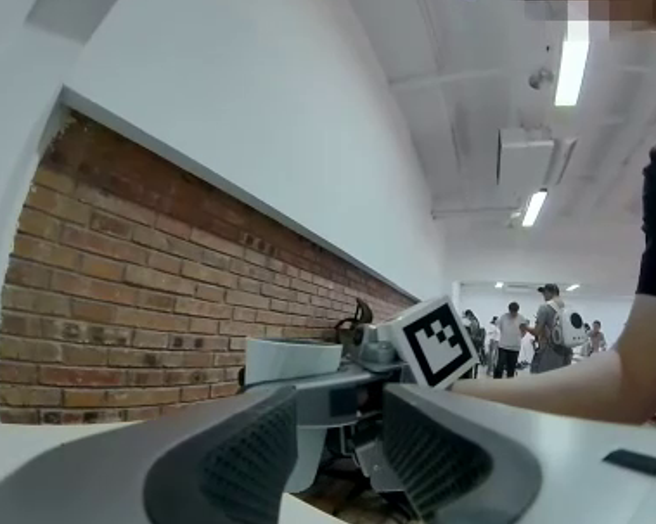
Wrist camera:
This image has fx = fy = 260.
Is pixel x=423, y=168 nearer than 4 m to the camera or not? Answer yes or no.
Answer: yes
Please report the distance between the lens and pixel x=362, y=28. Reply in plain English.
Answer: Pixel x=362, y=28 is at a depth of 1.52 m.
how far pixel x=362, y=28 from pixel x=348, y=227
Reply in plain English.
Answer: As the crow flies, pixel x=362, y=28 to pixel x=348, y=227 is 1.52 m.
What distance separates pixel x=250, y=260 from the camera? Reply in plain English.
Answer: The camera sees pixel x=250, y=260 at a depth of 0.98 m.
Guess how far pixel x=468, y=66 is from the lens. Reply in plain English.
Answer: The camera sees pixel x=468, y=66 at a depth of 1.75 m.
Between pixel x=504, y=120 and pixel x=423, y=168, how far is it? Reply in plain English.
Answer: The estimated distance from pixel x=504, y=120 to pixel x=423, y=168 is 1.11 m.
